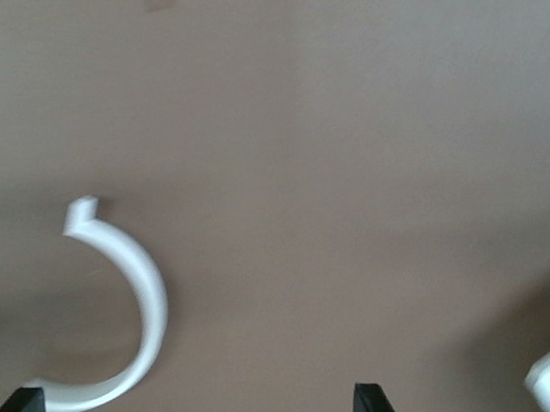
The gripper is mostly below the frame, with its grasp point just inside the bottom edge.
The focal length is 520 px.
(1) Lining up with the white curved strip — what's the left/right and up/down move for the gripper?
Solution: Slide 0.132 m to the left and 0.127 m down.
